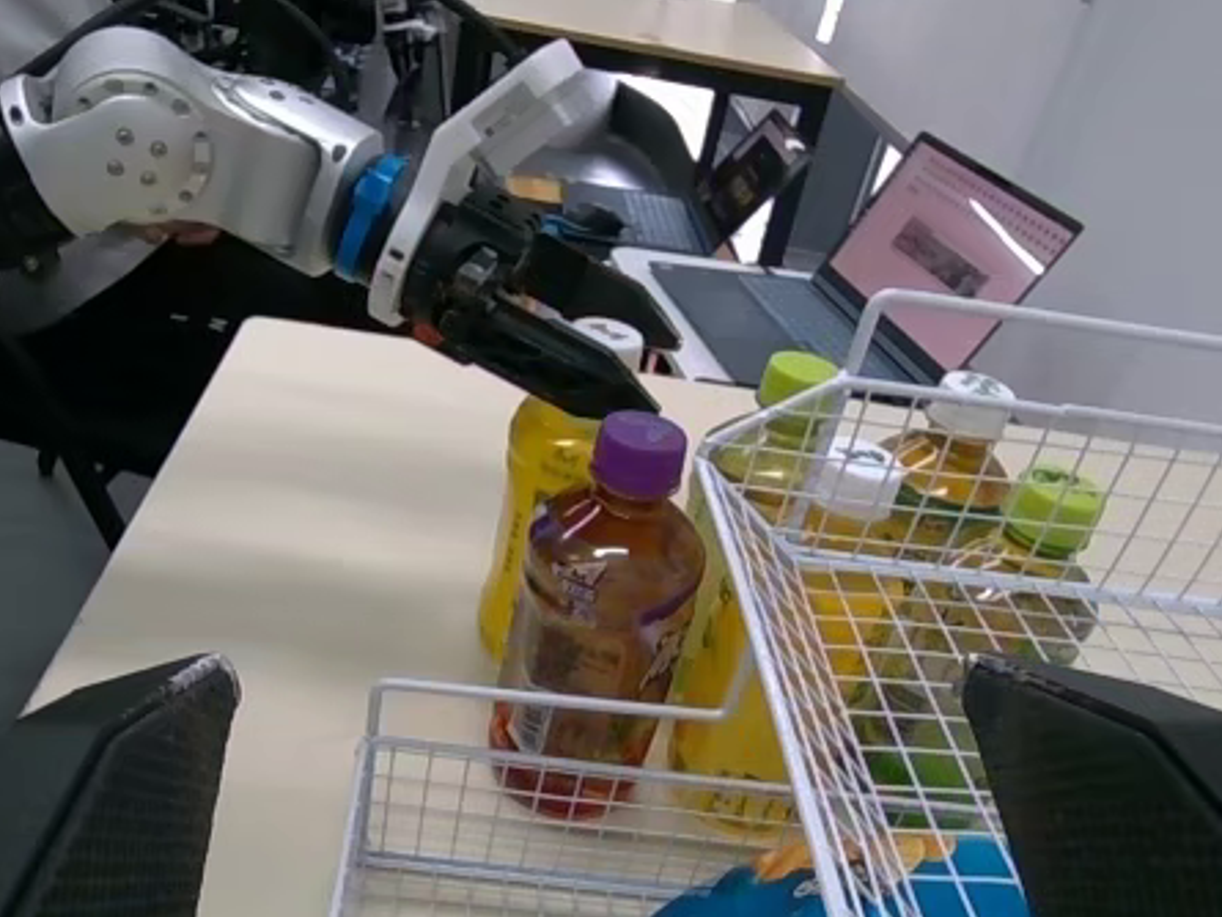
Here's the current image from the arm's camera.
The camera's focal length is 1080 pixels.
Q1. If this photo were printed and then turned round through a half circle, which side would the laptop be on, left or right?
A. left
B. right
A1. A. left

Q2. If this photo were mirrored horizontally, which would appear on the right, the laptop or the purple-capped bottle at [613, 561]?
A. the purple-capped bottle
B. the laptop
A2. A. the purple-capped bottle

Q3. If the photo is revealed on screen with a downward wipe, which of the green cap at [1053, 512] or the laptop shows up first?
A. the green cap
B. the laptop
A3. B. the laptop

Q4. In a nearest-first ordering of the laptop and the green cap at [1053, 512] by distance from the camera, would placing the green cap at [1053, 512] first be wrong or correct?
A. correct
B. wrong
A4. A. correct

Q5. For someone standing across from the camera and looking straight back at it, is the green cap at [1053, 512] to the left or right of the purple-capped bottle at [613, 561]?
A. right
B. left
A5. B. left

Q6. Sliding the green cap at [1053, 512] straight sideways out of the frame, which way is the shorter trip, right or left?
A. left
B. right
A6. B. right

